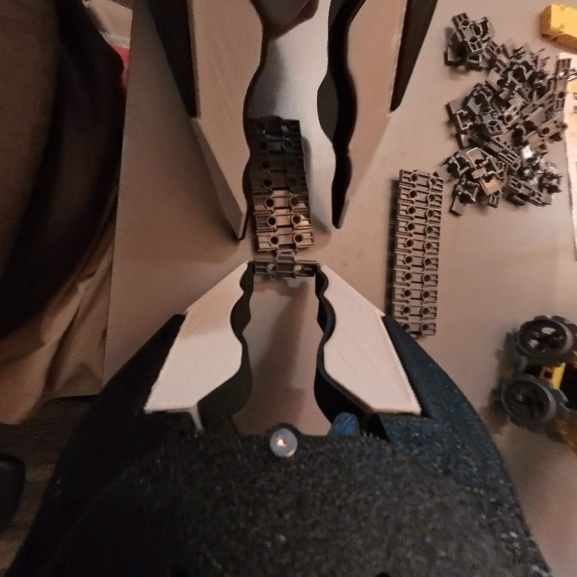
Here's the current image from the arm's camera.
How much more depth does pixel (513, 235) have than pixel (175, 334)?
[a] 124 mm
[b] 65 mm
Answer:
a
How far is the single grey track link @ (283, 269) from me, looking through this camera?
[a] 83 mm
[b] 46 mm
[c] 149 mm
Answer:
c
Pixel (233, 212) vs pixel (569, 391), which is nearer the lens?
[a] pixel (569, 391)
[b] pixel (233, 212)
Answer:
b
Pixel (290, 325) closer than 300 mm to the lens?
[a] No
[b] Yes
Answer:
b
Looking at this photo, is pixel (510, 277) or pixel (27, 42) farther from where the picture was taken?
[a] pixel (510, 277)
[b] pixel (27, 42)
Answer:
a
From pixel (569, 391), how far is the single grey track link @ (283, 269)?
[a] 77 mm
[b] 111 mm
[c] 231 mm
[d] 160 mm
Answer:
c
